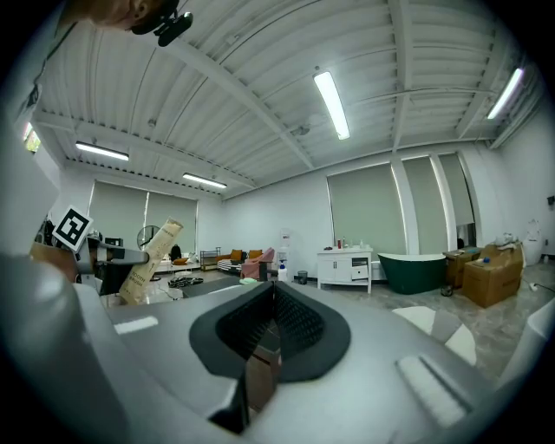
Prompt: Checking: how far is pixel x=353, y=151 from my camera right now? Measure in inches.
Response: Roughly 93.1 inches.

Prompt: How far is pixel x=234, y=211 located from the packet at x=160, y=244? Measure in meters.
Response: It's about 4.507 meters.

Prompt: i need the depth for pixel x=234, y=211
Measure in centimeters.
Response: The depth is 457.8 centimeters.

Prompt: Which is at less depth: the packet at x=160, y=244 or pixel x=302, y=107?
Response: Should be the packet at x=160, y=244.

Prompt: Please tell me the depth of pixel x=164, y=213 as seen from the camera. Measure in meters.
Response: Approximately 3.409 meters.

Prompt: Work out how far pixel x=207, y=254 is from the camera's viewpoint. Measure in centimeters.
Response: It's roughly 416.6 centimeters from the lens.

